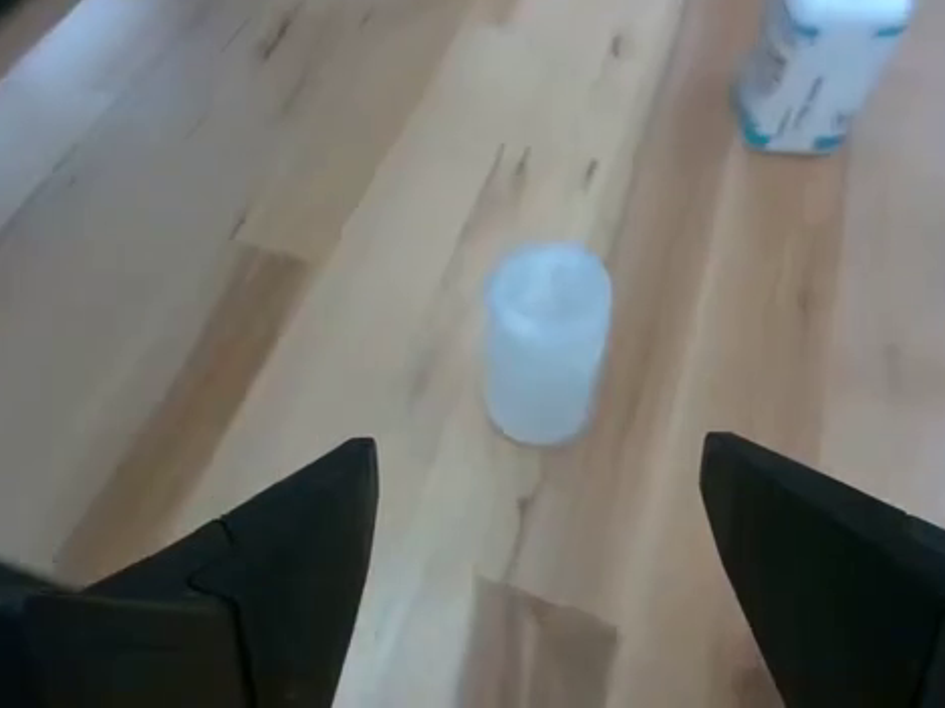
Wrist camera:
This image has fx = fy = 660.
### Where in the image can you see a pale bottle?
column 545, row 343

